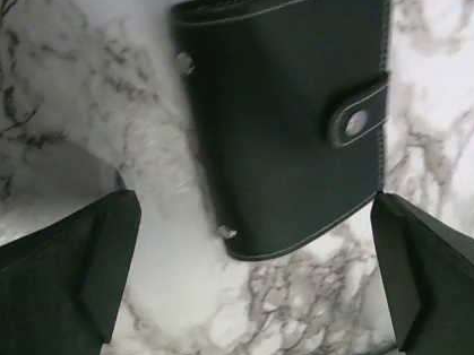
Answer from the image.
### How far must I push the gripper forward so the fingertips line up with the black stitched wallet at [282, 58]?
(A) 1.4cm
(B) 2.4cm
(B) 2.4cm

